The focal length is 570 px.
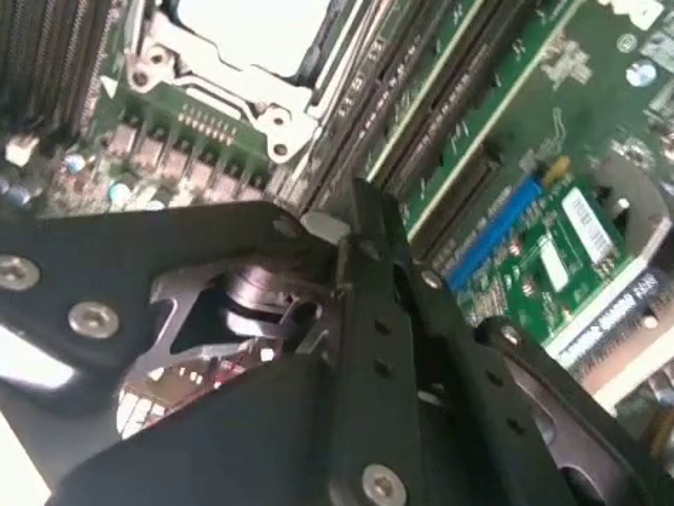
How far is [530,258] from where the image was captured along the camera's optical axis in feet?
0.602

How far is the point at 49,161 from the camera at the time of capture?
8.43 inches

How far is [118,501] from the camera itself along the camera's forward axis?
59mm

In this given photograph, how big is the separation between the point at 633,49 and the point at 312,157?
0.112 meters

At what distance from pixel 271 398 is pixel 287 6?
136 millimetres

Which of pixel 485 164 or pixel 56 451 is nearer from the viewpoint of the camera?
pixel 56 451

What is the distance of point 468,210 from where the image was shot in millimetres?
211

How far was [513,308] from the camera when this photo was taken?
0.180 m

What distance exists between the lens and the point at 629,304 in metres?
0.149

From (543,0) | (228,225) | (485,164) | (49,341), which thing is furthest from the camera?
(485,164)

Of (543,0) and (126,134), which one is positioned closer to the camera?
(543,0)

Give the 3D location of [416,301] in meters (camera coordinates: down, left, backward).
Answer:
(0.010, -0.017, -0.122)

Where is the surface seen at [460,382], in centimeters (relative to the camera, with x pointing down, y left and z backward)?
(2.2, -2.1, -9.7)

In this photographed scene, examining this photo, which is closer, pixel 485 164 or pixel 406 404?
pixel 406 404

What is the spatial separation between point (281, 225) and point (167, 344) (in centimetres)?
3.6

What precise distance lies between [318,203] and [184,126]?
0.058 metres

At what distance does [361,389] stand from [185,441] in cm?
2.5

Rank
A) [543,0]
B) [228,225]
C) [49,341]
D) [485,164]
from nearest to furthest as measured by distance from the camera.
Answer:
[49,341] → [228,225] → [543,0] → [485,164]

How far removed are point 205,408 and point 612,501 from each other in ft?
0.234

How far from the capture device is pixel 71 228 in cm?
8.6

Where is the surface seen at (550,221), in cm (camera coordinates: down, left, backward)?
(-1.0, -6.9, -18.2)

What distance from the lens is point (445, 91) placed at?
19.0cm

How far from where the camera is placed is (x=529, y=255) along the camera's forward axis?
185 millimetres
